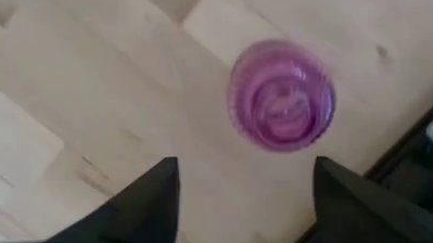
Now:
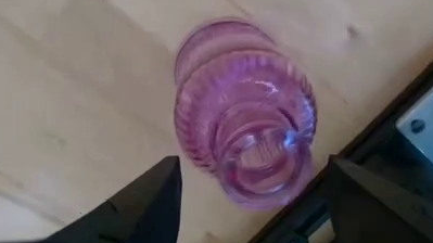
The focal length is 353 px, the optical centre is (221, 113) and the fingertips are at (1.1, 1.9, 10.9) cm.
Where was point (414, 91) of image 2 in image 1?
out of view
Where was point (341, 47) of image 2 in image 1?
[373, 64]
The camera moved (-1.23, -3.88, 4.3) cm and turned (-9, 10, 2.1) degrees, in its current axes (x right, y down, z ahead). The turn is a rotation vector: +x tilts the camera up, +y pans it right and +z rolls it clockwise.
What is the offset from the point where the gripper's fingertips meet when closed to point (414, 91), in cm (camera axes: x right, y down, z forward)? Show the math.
Match in image 1: out of view, so can't triangulate
Depth by eye ≈ 22.7 cm
Right of the camera = (x - centre x) · depth / focal length = (414 - 221) · 22.7 / 353 = 12.4 cm
Down from the camera = (y - centre y) · depth / focal length = (91 - 113) · 22.7 / 353 = -1.4 cm
From the fingertips = (right, down, depth) - fingertips = (12.4, -1.4, 22.7) - (1.1, 1.9, 10.9) = (11.3, -3.3, 11.8) cm
If I closed now, would that point be between the fingertips? no
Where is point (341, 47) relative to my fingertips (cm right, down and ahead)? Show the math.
Match in image 1: (373, 64)
Lens distortion: small
Without the rotation = (373, 64) rotated by (9, -10, -2.1) degrees = (305, 6)
Disparity in y = 6 - 47 = -41 px
Pixels from centre = 6 - 113 = -107 px
Depth = (focal length · move down - pixels from centre · move ahead) / disparity = (353 · (-3.88) - (-107) · 4.3) / (-41) = (-1369.64 - (-460.1)) / (-41) = -909.54 / (-41) = 22.2 cm
Right of the camera = (x - centre x) · depth / focal length = (341 - 221) · 22.2 / 353 = 7.5 cm
Down from the camera = (y - centre y) · depth / focal length = (47 - 113) · 22.2 / 353 = -4.2 cm
From the fingertips = (right, down, depth) - fingertips = (7.5, -4.2, 22.2) - (1.1, 1.9, 10.9) = (6.4, -6.1, 11.3) cm
If I closed now, would that point be between the fingertips? no
